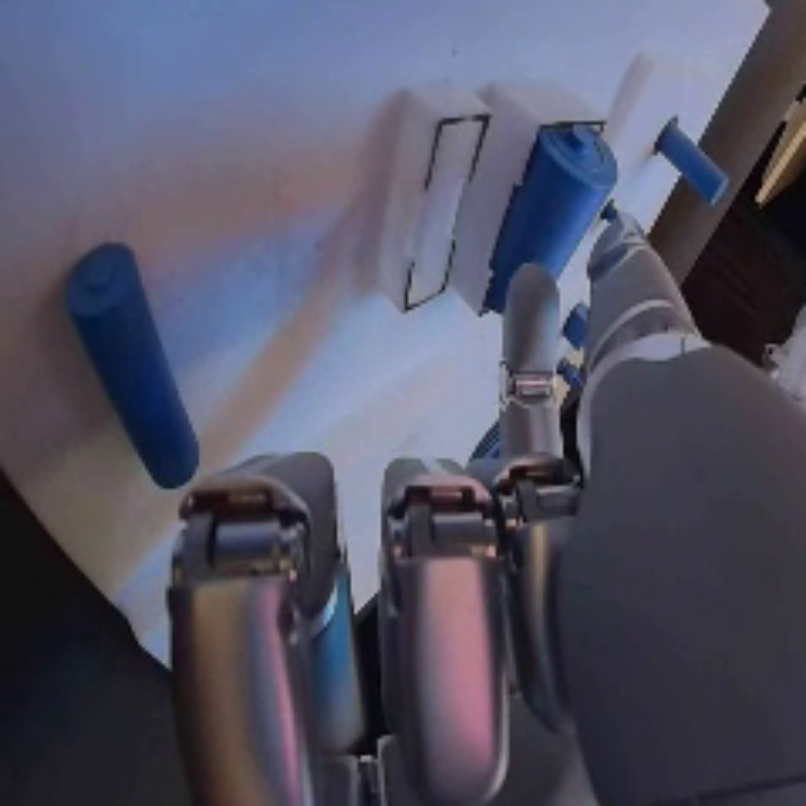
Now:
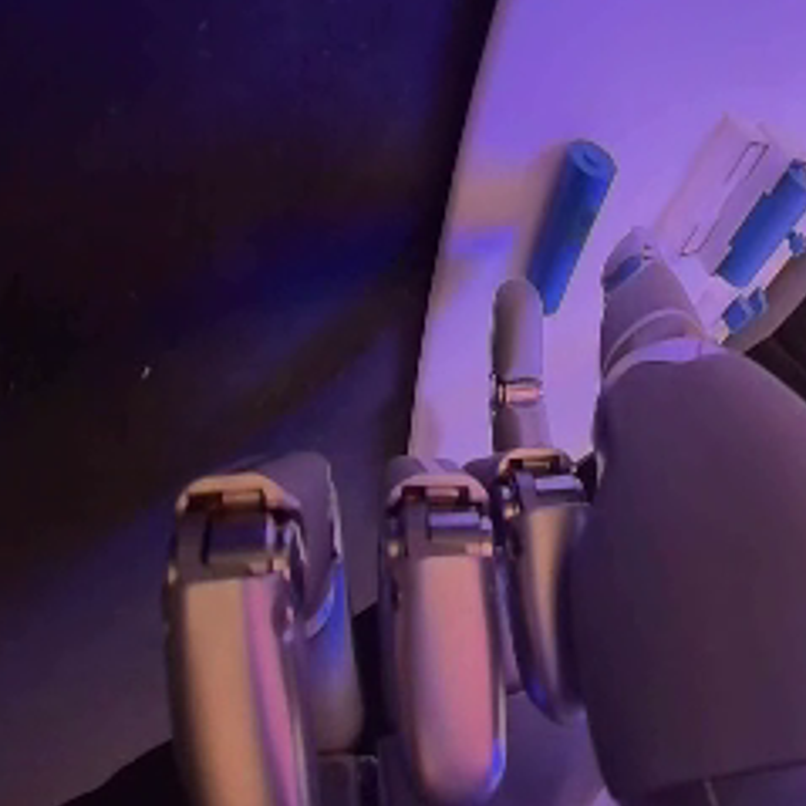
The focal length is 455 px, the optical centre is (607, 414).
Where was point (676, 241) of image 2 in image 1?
[399, 289]
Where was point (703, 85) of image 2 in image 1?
[327, 64]
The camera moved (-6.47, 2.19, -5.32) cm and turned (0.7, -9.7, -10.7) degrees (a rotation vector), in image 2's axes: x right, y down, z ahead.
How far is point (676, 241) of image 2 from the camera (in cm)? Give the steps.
Match in image 1: (399, 289)
Lens distortion: too large to triangulate
Estimated depth ≈ 19.2 cm
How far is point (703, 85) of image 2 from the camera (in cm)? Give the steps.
Match in image 1: (327, 64)
Lens distortion: too large to triangulate
Estimated depth ≈ 13.5 cm
